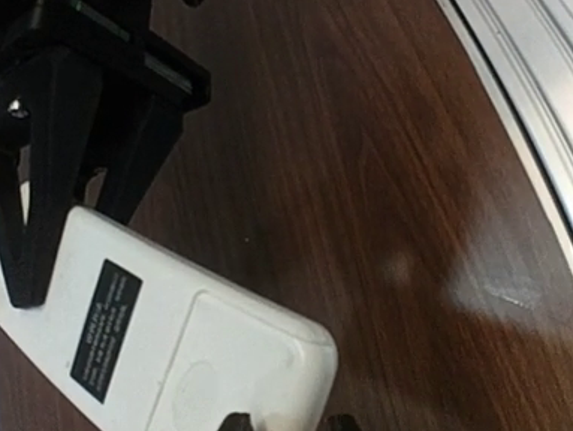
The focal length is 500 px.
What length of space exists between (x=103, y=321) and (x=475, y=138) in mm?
225

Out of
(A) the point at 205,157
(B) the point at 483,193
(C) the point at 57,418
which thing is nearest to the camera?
(B) the point at 483,193

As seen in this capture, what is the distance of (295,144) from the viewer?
0.353 metres

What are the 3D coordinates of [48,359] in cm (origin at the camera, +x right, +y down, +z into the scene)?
(-7.1, 4.5, 13.7)

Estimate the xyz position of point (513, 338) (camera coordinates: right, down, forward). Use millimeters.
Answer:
(117, 65, 238)

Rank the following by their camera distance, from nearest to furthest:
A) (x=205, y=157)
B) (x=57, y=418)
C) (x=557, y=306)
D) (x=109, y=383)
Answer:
1. (x=109, y=383)
2. (x=557, y=306)
3. (x=205, y=157)
4. (x=57, y=418)

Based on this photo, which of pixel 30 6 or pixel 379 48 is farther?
pixel 379 48

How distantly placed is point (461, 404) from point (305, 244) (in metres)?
0.143

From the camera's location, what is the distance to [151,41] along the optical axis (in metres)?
0.169

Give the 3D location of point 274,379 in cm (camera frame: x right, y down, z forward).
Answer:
(-0.2, 3.4, 10.0)

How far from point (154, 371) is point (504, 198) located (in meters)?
0.210

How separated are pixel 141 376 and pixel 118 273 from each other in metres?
0.028

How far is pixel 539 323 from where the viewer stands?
231 mm

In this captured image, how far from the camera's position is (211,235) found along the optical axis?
0.387 m

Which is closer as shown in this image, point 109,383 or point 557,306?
point 109,383

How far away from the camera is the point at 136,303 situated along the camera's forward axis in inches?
4.83

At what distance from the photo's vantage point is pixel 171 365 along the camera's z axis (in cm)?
11.4

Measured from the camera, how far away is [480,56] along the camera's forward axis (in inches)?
10.95

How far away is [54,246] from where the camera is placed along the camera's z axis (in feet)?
0.462

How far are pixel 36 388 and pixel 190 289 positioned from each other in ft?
1.705

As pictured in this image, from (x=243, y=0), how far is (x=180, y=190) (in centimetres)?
18.0

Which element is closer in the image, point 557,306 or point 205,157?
point 557,306

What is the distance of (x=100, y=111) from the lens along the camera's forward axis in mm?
172
